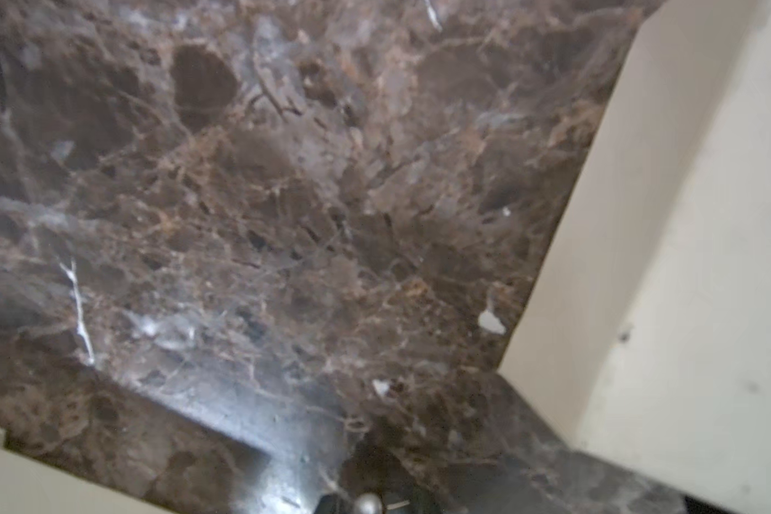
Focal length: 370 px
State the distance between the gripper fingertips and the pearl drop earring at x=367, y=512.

Around 0.3cm

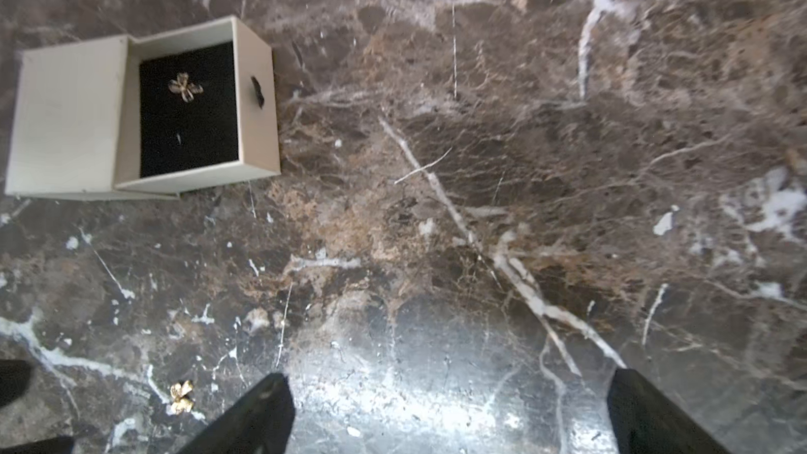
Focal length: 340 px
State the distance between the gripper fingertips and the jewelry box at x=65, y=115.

Around 24.6cm

